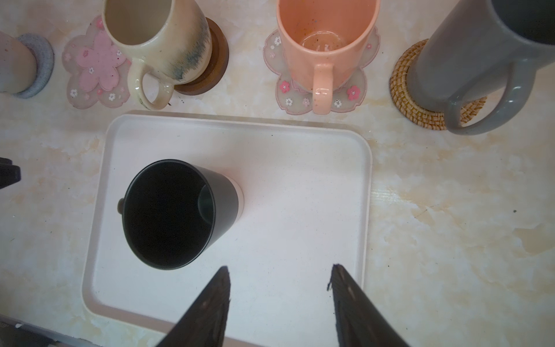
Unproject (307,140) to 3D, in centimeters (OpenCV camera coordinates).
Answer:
(3.6, -3.2, 25.5)

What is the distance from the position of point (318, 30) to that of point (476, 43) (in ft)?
0.535

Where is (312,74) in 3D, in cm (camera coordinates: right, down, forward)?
(3.3, -8.6, 19.3)

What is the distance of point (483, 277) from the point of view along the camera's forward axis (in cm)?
21.5

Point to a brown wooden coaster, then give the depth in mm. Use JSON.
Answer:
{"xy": [217, 68], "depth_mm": 275}

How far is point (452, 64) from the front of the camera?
168 mm

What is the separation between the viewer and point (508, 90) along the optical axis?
134 mm

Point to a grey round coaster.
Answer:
(42, 66)

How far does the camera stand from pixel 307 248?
24.3 cm

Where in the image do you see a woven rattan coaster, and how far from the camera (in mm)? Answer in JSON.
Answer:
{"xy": [402, 87], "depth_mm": 240}

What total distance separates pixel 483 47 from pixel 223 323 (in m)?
0.231

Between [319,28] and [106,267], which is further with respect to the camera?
[106,267]

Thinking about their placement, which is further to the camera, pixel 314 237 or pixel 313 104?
pixel 314 237

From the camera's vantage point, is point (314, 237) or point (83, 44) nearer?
point (314, 237)

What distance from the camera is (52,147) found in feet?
1.040

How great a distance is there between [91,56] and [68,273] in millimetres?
321

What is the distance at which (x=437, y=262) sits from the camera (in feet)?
0.732

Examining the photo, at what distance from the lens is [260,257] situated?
0.251 metres

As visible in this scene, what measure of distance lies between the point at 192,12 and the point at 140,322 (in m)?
0.370

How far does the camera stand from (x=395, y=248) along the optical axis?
0.757 ft
